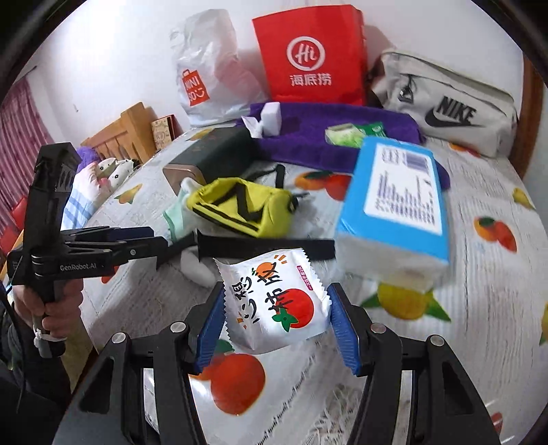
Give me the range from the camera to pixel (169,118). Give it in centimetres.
Roughly 74.2 cm.
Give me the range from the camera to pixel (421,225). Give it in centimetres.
Roughly 12.7 cm.
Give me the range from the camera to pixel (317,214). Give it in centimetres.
Roughly 23.0 cm.
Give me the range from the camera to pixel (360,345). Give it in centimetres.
Roughly 6.7 cm.
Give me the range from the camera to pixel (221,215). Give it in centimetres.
Roughly 19.9 cm.
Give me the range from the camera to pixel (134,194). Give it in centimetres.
Roughly 35.1 cm.
